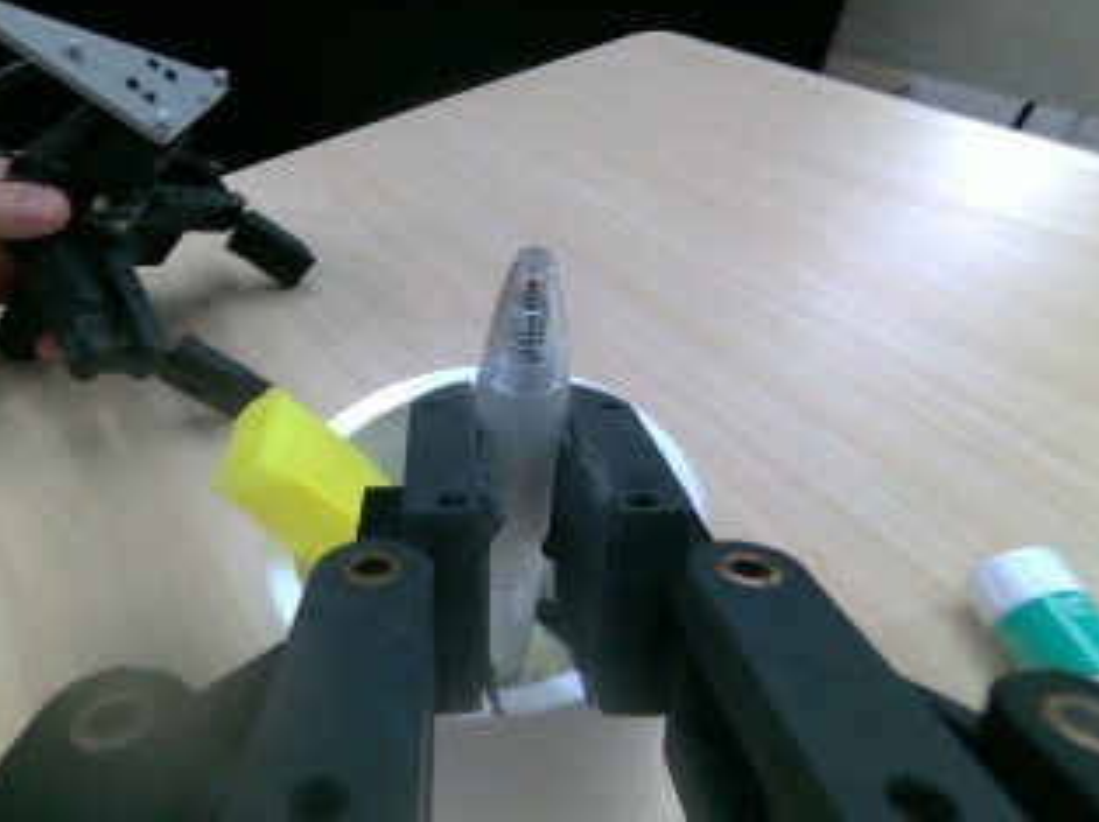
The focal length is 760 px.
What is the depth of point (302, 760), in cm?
4.9
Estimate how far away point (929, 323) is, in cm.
32.1
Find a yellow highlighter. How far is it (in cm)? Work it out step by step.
Pixel: (288, 473)
Endpoints: (253, 519), (335, 438)
Span in the image = sqrt((335 - 253)^2 + (519 - 438)^2) = 115 px
Physical span: about 2.1 cm
Depth = focal length * physical span / span in the image = 760 * 2.1 / 115 = 13.9 cm
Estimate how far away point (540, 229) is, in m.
0.41
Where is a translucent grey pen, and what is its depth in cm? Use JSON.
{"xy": [519, 355], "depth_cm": 9.4}
